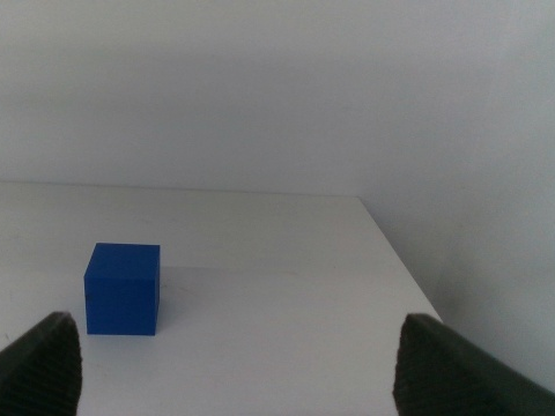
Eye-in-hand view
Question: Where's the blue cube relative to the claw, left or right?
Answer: In this image, the blue cube sits on the gripper's left.

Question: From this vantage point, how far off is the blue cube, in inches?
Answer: Measured from the camera, the blue cube is 14.8 in away.

